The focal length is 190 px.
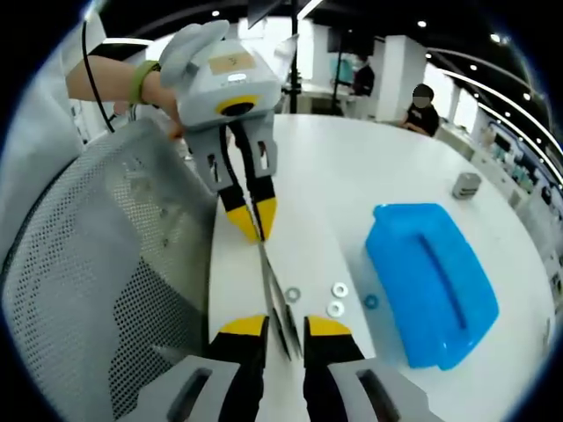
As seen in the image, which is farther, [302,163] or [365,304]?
[302,163]

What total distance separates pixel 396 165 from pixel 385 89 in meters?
3.879

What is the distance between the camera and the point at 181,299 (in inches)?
6.32

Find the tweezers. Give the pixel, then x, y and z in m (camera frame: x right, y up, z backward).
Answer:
[274, 285], at (-0.009, -0.058, -0.172)

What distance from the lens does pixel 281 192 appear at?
272 mm

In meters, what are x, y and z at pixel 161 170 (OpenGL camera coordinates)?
(-0.144, 0.064, -0.179)

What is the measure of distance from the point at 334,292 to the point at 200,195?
0.204m

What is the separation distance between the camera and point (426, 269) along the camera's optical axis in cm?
17.7

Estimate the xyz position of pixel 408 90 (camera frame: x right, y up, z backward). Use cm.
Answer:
(234.3, 253.3, -222.6)

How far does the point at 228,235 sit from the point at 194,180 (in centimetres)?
9.1

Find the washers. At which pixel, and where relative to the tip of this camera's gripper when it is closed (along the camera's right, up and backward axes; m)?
(335, 309), offset (0.043, -0.016, -0.029)

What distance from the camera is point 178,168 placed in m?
0.201

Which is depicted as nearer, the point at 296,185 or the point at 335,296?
the point at 335,296

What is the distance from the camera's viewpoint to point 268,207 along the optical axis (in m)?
0.185

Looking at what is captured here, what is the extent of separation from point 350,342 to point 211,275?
0.484ft

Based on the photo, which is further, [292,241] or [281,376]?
[292,241]

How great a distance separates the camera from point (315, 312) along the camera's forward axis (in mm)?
153

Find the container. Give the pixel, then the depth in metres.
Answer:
(432, 281), 0.165 metres

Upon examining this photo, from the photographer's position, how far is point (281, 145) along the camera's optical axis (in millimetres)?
397

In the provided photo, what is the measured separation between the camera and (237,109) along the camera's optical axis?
4.15 inches
